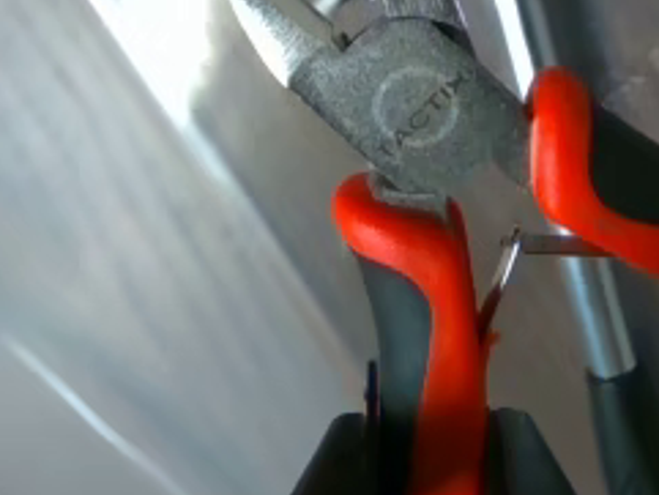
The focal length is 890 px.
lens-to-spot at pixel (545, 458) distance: 8.4 centimetres
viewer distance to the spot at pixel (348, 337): 20.1 centimetres
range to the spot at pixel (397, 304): 8.3 centimetres
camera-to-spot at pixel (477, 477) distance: 8.4 centimetres
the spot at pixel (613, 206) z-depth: 7.7 centimetres
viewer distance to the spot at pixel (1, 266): 22.4 centimetres
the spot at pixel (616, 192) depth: 7.7 centimetres
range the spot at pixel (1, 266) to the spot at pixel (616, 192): 18.1 centimetres
